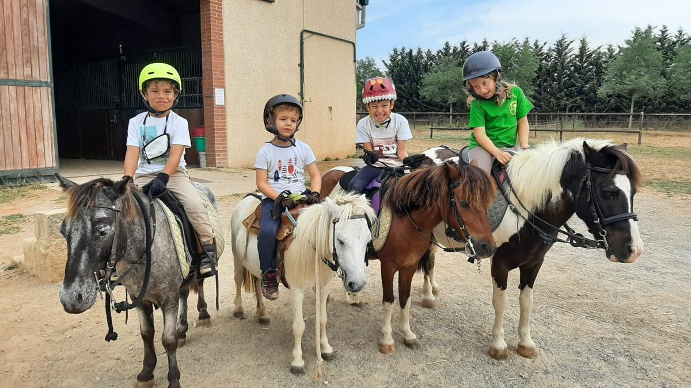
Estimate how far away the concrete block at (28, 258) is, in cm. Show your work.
Opposite edges: (31, 237), (30, 274)
True size ~ 39.2 cm
Size in the image = sqrt((31 - 30)**2 + (274 - 237)**2) = 37 px
Focal length ~ 430 px
Depth = focal length * true size / size in the image = 430 * 39.2 / 37 = 455.6 cm
